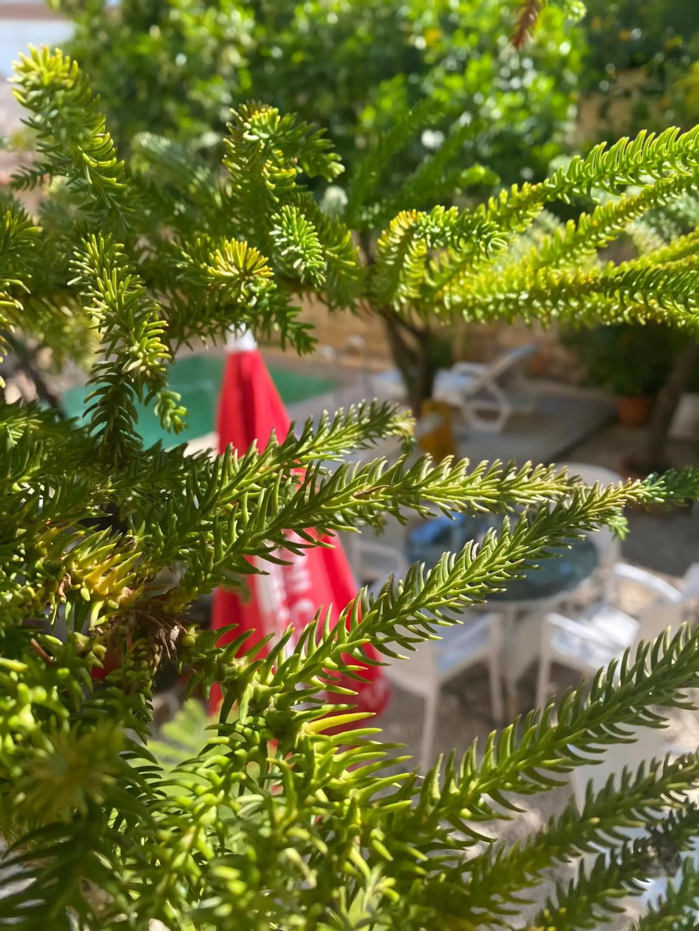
1. Which is closer to where the photo was taken from, the red folded patio umbrella at (299, 571) or the white plastic chair at (431, 654)?
The red folded patio umbrella.
2. Estimate depth: the surface at (493, 492).
Roughly 1.8 m.
3. Need to know the nearer one: the surface at (344, 118) or the surface at (102, 581).
The surface at (102, 581).
4. How far does the camera sit from the surface at (120, 14)?
Roughly 4.9 m.
